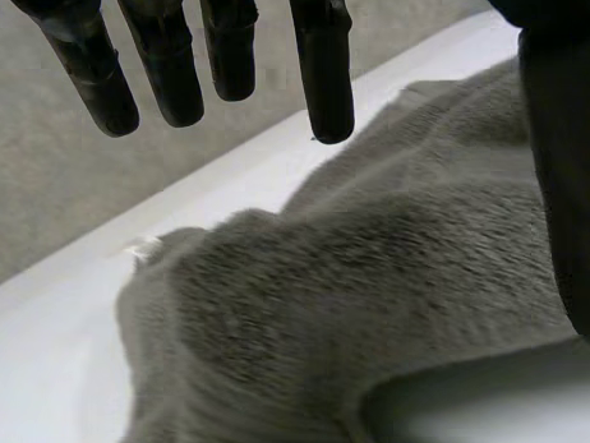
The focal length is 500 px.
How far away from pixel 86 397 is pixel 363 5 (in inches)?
30.68

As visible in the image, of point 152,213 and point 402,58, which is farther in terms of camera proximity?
point 402,58

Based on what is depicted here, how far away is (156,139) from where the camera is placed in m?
0.73

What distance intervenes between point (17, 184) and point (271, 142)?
1.079ft

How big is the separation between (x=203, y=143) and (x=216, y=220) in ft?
0.97

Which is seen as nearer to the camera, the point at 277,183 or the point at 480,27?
the point at 277,183

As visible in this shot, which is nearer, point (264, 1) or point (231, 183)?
point (231, 183)

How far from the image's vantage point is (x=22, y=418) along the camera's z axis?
314mm

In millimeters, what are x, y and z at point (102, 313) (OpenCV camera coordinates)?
(-154, 74, 409)

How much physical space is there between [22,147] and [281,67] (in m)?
0.39

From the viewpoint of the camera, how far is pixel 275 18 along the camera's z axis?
798mm

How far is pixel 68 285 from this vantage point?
20.46 inches

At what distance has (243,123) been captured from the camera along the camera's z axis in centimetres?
79.4

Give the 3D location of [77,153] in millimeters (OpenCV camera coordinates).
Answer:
(-286, -88, 686)

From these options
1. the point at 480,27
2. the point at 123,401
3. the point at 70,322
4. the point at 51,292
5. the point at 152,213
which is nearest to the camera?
the point at 123,401

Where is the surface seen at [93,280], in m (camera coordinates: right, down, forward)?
(-0.196, 0.058, 0.499)

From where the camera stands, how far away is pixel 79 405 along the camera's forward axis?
0.30m

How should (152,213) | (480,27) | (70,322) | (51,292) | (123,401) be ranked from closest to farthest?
(123,401), (70,322), (51,292), (152,213), (480,27)

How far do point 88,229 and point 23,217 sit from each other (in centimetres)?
7.8

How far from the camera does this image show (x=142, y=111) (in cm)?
71.7

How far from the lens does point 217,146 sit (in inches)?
30.68

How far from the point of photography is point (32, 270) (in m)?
0.65

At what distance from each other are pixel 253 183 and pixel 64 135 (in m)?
0.28
